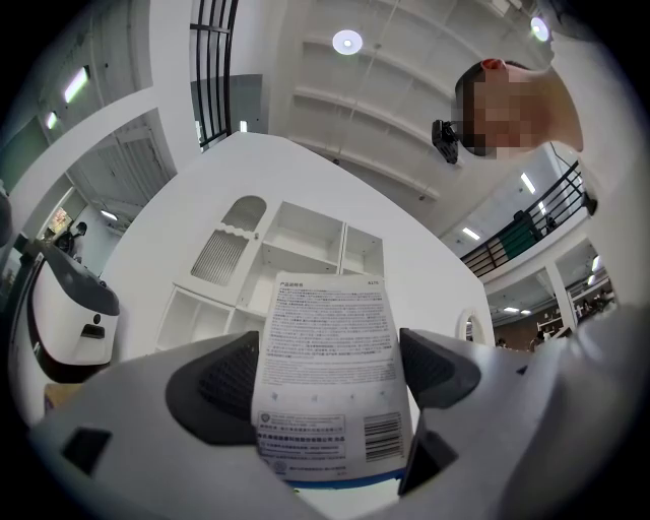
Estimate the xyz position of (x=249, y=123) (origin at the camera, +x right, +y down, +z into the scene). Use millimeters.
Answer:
(-2108, -3581, 3008)

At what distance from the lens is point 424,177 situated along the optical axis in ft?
14.269

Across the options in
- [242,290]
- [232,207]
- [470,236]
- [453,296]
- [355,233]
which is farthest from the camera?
[470,236]

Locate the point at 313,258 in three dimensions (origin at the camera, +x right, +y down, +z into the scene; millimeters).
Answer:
(-76, 3, 754)

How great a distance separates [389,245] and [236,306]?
1.255 m

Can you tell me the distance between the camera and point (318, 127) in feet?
11.998

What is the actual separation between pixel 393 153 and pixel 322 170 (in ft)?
12.508

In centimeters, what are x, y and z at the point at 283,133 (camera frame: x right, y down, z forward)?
(-129.4, -359.6, 360.9)

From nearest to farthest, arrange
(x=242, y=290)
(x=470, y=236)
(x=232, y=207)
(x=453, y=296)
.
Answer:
(x=242, y=290)
(x=232, y=207)
(x=453, y=296)
(x=470, y=236)

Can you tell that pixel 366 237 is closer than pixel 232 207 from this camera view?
No

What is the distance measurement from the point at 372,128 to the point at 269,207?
4.618 meters

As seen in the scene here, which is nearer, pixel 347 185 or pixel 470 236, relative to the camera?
pixel 347 185

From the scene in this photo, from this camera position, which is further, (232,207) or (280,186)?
(280,186)

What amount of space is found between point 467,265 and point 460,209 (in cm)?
181.3

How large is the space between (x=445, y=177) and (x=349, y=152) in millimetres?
3357

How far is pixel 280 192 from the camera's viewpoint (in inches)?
50.20

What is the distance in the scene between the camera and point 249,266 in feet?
1.977

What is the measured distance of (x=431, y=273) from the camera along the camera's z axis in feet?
4.372

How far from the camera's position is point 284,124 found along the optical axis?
11.127ft

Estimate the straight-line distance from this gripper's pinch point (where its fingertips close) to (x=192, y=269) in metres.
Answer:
0.696

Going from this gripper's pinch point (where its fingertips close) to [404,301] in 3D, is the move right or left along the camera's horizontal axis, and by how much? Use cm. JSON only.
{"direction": "right", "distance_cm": 57.5}

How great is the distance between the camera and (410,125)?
3.199 m

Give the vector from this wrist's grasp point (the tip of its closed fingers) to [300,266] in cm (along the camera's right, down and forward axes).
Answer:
(-16.6, -0.6, 72.5)

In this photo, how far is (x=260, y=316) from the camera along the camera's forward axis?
57.6cm

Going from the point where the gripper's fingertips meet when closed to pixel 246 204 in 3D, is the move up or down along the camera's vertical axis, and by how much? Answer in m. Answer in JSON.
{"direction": "up", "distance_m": 0.343}

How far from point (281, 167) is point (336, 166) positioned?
736 mm

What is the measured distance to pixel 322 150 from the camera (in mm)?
4135
